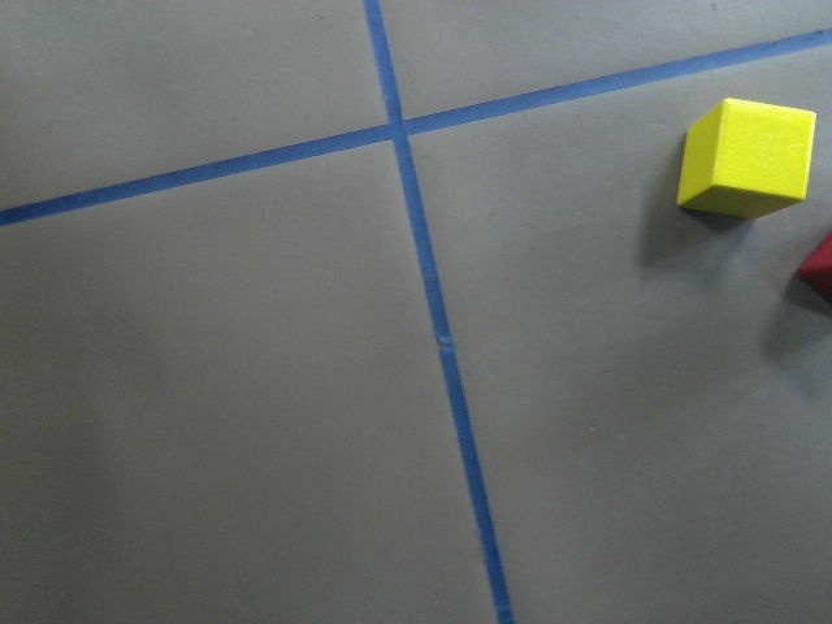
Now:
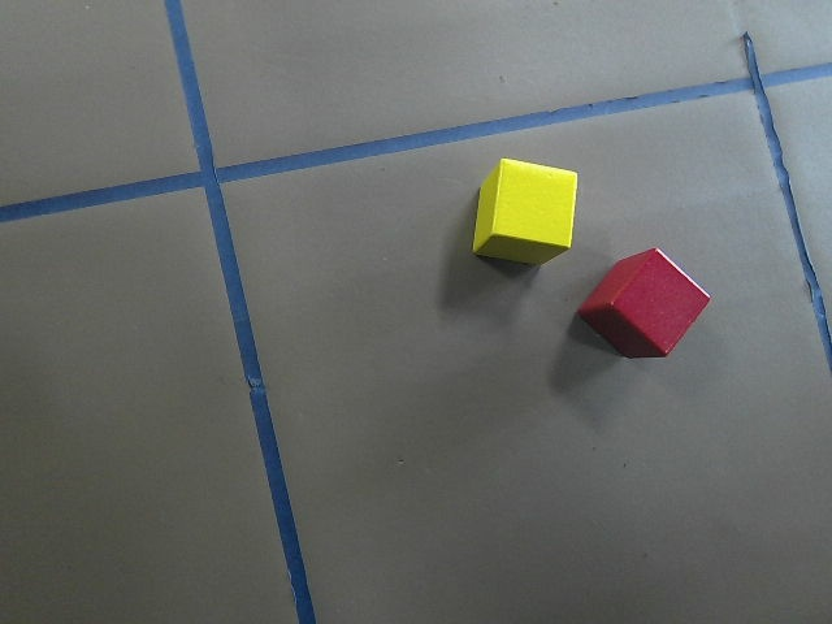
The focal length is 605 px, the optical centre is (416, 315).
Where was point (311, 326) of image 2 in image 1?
[500, 285]
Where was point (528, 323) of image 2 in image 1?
[738, 283]
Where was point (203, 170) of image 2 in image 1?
[391, 123]
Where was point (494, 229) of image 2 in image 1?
[715, 179]
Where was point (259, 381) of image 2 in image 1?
[448, 339]
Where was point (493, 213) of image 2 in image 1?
[713, 161]
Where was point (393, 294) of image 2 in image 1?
[587, 251]
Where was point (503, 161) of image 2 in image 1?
[727, 102]
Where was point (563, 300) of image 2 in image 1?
[780, 259]
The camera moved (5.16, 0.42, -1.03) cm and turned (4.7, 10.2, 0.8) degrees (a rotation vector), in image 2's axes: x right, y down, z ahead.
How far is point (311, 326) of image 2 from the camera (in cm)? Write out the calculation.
In image 1: (500, 285)
Lens distortion: small
Corrected for the turn = (500, 285) rotated by (-4.7, -10.2, -0.8) degrees = (392, 334)
Shift in x = 392 - 311 = 81 px
Pixels from centre = 392 - 416 = -24 px
Depth = (focal length * move right - pixels from centre * move ahead) / shift = (605 * 5.16 - (-24) * (-1.03)) / 81 = (3121.8 - 24.72) / 81 = 3097.08 / 81 = 38.2 cm
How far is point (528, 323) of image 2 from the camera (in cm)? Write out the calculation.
In image 1: (738, 283)
Lens distortion: small
Corrected for the turn = (738, 283) rotated by (-4.7, -10.2, -0.8) degrees = (610, 330)
Shift in x = 610 - 528 = 82 px
Pixels from centre = 610 - 416 = 194 px
Depth = (focal length * move right - pixels from centre * move ahead) / shift = (605 * 5.16 - 194 * (-1.03)) / 82 = (3121.8 - (-199.82)) / 82 = 3321.62 / 82 = 40.5 cm
